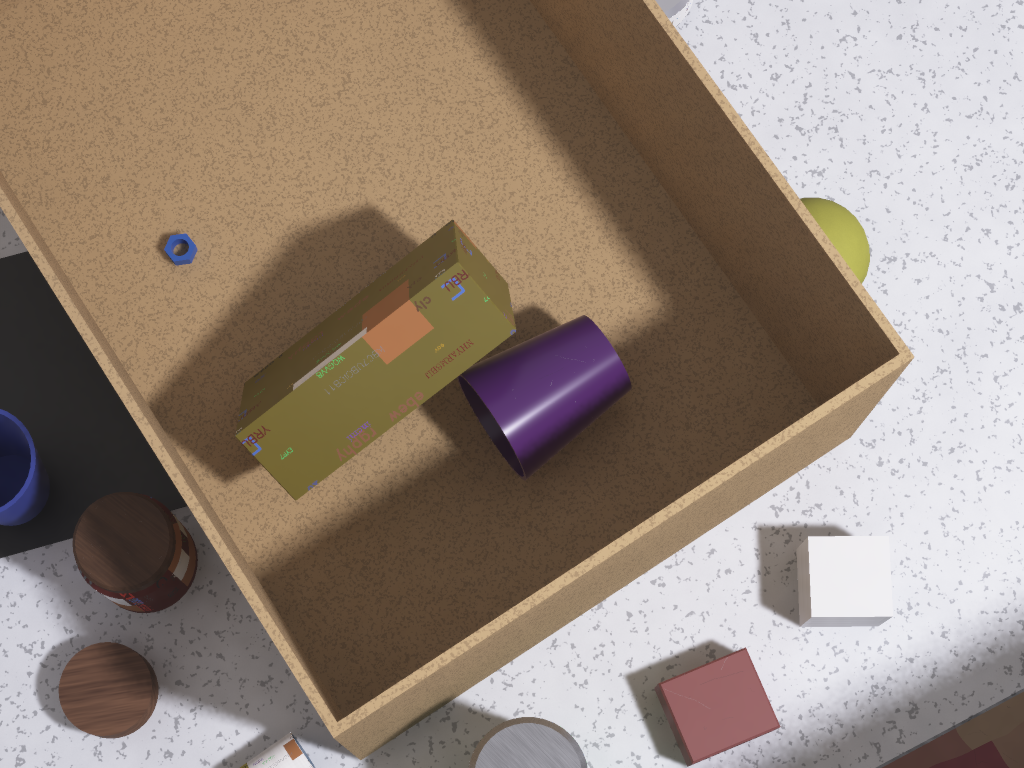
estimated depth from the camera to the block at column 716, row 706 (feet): 4
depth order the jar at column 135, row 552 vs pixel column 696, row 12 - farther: pixel column 696, row 12
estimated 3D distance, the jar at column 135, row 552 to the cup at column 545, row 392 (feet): 1
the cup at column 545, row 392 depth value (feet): 4
